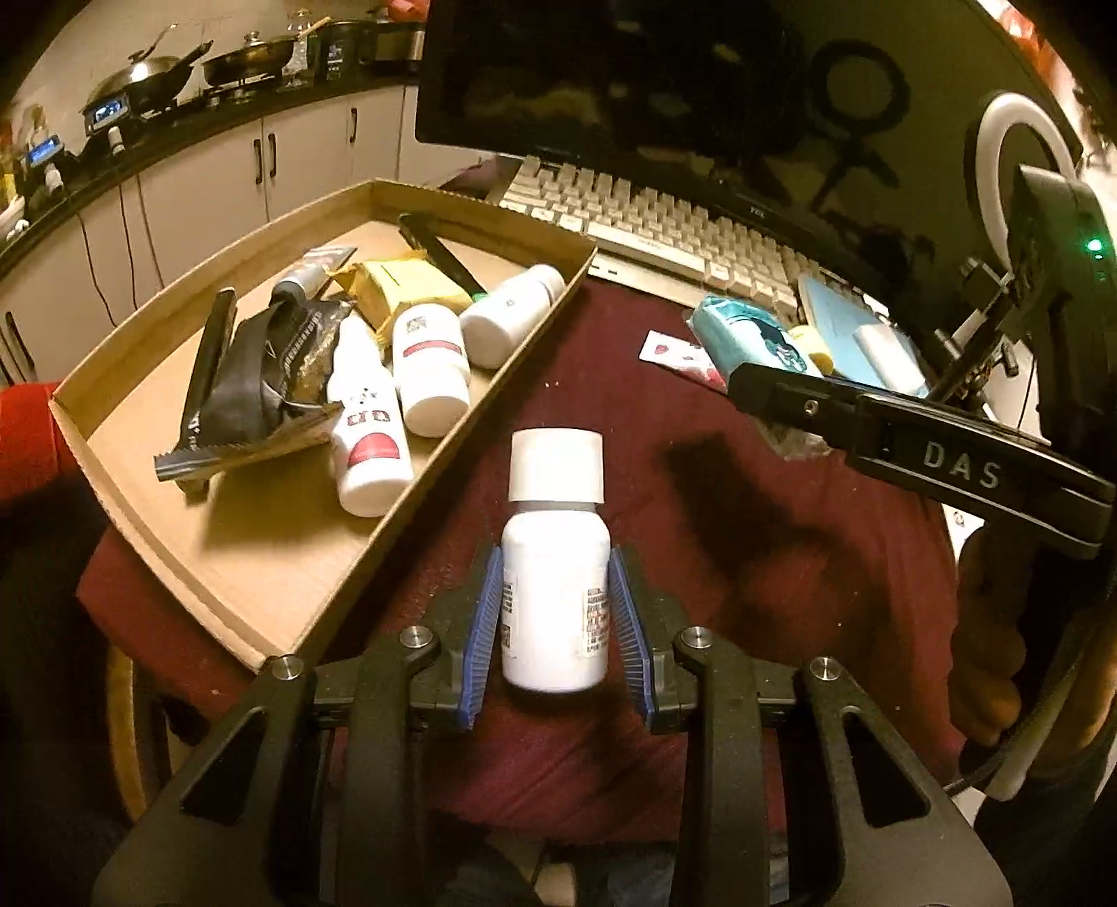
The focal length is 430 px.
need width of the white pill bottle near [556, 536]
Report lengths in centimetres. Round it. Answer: 3
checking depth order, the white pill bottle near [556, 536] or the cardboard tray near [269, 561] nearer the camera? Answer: white pill bottle
